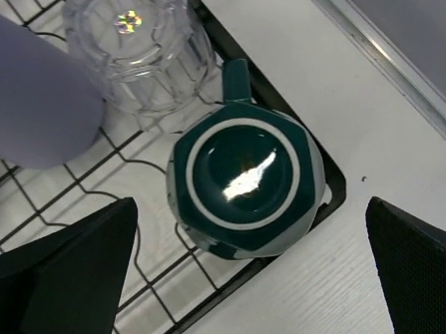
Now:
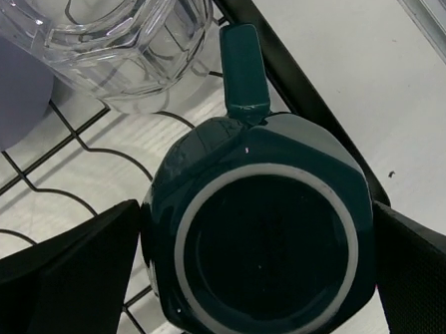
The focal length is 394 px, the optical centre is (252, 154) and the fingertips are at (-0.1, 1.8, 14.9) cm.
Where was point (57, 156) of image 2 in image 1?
[103, 169]
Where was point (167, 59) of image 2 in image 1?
[181, 84]
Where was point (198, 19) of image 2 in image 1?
[202, 58]
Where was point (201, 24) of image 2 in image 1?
[205, 62]
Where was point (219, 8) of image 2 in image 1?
[220, 57]
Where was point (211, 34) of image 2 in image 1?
[215, 75]
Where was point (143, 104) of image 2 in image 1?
[165, 122]
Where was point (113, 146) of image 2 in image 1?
[144, 162]
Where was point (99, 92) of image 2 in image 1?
[135, 106]
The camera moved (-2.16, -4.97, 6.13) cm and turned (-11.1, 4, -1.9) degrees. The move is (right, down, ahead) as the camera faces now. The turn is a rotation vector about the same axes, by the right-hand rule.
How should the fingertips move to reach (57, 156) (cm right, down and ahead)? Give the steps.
Same point in image 1: (103, 169)
Lens distortion: small
Corrected for the turn = (103, 169) rotated by (11.1, -4, 1.9) degrees = (69, 86)
Disparity in y = 86 - 156 = -70 px
Pixels from centre = 86 - 154 = -68 px
Depth = (focal length · move down - pixels from centre · move ahead) / disparity = (394 · (-4.97) - (-68) · 6.13) / (-70) = (-1958.18 - (-416.84)) / (-70) = -1541.34 / (-70) = 22.0 cm
Right of the camera = (x - centre x) · depth / focal length = (57 - 252) · 22.0 / 394 = -10.9 cm
Down from the camera = (y - centre y) · depth / focal length = (156 - 154) · 22.0 / 394 = 0.1 cm
From the fingertips = (right, down, depth) - fingertips = (-10.9, 0.1, 22.0) - (-0.1, 1.8, 14.9) = (-10.8, -1.7, 7.1) cm
Between the fingers? no
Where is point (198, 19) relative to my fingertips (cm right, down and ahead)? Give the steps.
Same point in image 1: (202, 58)
Lens distortion: small
Corrected for the turn = (202, 58) rotated by (11.1, -4, 1.9) degrees = (174, -32)
Disparity in y = -32 - 19 = -51 px
Pixels from centre = -32 - 154 = -186 px
Depth = (focal length · move down - pixels from centre · move ahead) / disparity = (394 · (-4.97) - (-186) · 6.13) / (-51) = (-1958.18 - (-1140.18)) / (-51) = -818 / (-51) = 16.0 cm
Right of the camera = (x - centre x) · depth / focal length = (198 - 252) · 16.0 / 394 = -2.2 cm
Down from the camera = (y - centre y) · depth / focal length = (19 - 154) · 16.0 / 394 = -5.5 cm
From the fingertips = (right, down, depth) - fingertips = (-2.2, -5.5, 16.0) - (-0.1, 1.8, 14.9) = (-2.1, -7.3, 1.1) cm
Between the fingers? no
